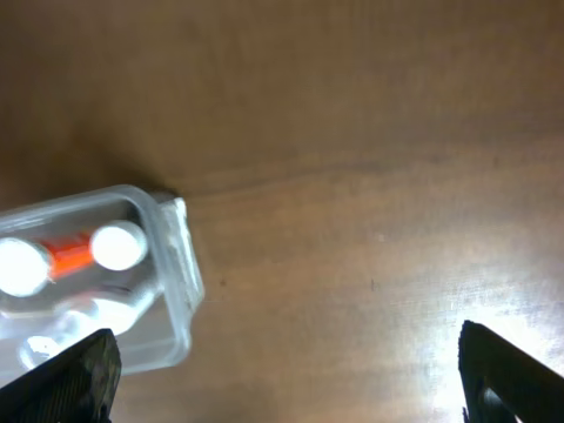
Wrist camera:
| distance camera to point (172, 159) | 35.2 centimetres |
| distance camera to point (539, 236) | 34.6 centimetres |
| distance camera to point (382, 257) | 35.5 centimetres |
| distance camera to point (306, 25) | 33.0 centimetres |
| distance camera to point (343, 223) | 35.3 centimetres |
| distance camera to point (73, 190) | 36.1 centimetres |
